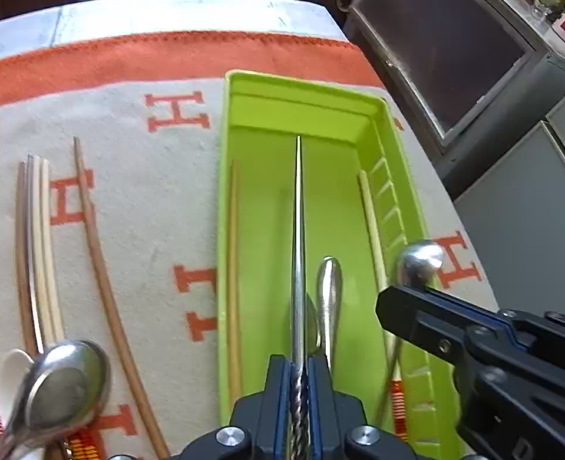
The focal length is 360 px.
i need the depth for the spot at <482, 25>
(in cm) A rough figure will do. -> about 55 cm
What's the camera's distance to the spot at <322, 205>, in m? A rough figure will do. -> about 0.25 m
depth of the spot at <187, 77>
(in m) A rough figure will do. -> about 0.28 m
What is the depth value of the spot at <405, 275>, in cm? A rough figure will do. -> about 14 cm
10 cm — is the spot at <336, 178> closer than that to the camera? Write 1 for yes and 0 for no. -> 0
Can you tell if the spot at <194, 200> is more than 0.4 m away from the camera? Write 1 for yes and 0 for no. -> 0
